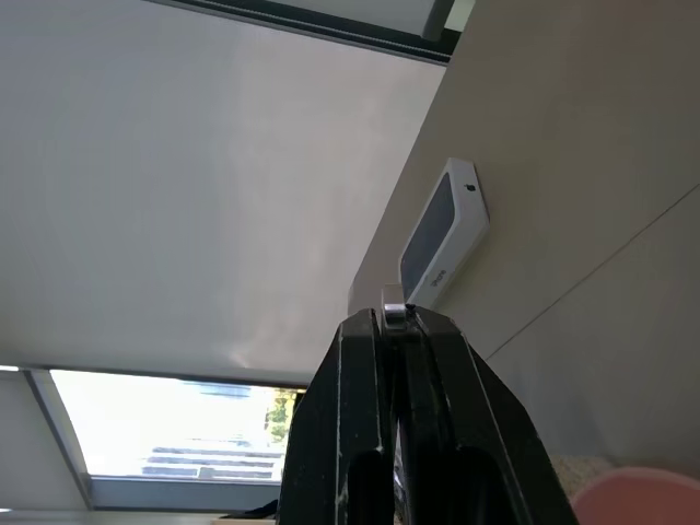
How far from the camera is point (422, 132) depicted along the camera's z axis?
64.3cm

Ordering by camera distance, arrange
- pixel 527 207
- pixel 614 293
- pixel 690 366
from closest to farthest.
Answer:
pixel 690 366, pixel 614 293, pixel 527 207

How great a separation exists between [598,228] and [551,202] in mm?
57

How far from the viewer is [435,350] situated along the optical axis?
74 millimetres

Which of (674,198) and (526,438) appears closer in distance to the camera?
(526,438)

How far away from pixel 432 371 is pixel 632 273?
0.767 feet

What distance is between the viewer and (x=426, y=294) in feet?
1.626

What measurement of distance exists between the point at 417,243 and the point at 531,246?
7.04 inches

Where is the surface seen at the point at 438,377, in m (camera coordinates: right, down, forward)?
(0.015, 0.018, 0.069)

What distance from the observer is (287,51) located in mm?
764

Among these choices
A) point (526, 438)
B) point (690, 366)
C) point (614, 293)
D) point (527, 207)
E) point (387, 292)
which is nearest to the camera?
point (526, 438)

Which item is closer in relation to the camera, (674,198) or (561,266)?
(674,198)

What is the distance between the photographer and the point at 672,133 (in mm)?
235

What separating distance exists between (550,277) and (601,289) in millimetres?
51

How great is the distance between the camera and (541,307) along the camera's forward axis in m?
0.327

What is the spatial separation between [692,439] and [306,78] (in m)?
0.772

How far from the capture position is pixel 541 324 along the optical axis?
32.4 centimetres

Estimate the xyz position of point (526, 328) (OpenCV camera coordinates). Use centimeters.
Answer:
(14.6, 5.2, 34.2)

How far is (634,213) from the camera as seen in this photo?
252 mm

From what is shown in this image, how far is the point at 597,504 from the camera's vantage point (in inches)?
8.21

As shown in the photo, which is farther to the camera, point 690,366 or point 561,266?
point 561,266

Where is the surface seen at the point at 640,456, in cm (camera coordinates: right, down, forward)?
(15.5, 10.1, 22.3)
